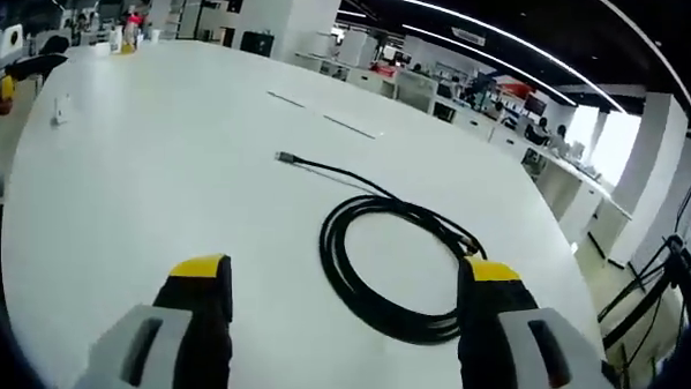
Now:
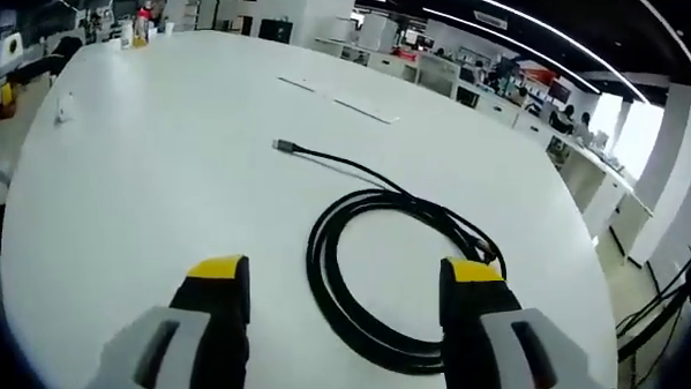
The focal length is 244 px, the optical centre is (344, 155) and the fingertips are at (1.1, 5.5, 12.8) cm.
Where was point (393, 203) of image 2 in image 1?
[386, 207]
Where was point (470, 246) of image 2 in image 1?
[454, 242]
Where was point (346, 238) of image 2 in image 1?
[350, 235]
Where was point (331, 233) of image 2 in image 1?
[338, 231]
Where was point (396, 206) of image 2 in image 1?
[388, 209]
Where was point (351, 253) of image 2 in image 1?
[357, 248]
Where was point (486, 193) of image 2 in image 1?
[465, 199]
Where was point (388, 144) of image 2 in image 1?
[374, 157]
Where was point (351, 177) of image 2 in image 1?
[345, 185]
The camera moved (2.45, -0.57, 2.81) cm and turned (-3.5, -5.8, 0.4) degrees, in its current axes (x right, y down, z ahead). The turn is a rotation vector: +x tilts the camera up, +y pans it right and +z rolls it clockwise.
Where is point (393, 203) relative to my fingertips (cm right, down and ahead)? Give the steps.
Same point in image 1: (386, 207)
Lens distortion: small
Without the rotation = (386, 207) rotated by (3.5, 5.8, -0.4) degrees = (412, 192)
Parallax in x = 412 − 393 = 19 px
Pixels from centre = 412 − 344 = 68 px
Depth = (focal length × move right − pixels from centre × move ahead) / parallax = (244 × 2.45 − 68 × 2.81) / 19 = (597.8 − 191.08) / 19 = 406.72 / 19 = 21.4 cm
Right of the camera ≈ 4.5 cm
Down from the camera ≈ 4.4 cm
From the fingertips = (right, down, depth) − fingertips = (4.5, 4.4, 21.4) − (1.1, 5.5, 12.8) = (3.4, -1.1, 8.6) cm
If I closed now, would that point be between the fingertips? no
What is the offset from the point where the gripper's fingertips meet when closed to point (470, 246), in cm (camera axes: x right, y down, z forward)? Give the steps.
Same point in image 1: (454, 242)
Lens distortion: too large to triangulate
Depth ≈ 18.7 cm
Right of the camera ≈ 11.3 cm
Down from the camera ≈ 8.2 cm
From the fingertips = (right, down, depth) − fingertips = (11.3, 8.2, 18.7) − (1.1, 5.5, 12.8) = (10.2, 2.7, 5.9) cm
If I closed now, would that point be between the fingertips? no
